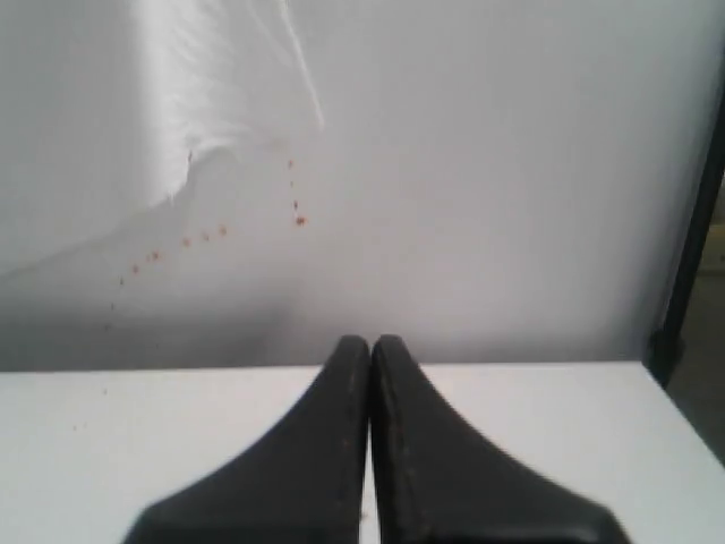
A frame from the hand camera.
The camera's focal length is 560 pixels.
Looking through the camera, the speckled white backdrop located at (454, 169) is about 57.5 cm away.
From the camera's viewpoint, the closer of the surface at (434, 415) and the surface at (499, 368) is the surface at (434, 415).
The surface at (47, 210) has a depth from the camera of 57.6 cm.
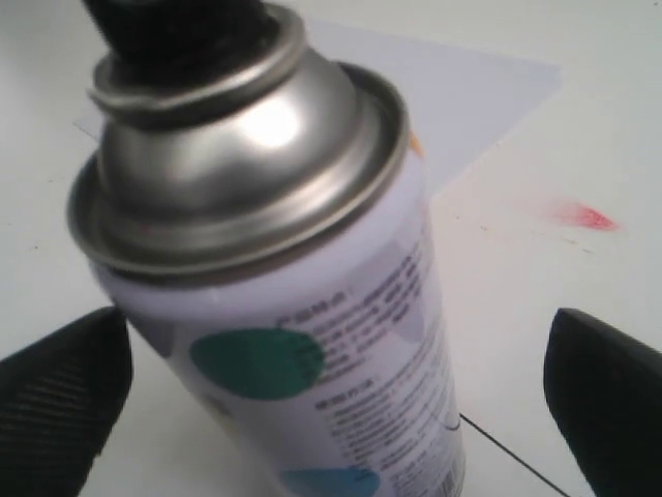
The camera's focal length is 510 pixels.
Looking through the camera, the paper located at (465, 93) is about 32.1 cm away.
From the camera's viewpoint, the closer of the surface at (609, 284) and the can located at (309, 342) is the can located at (309, 342).
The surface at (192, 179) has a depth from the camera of 6.9 cm.
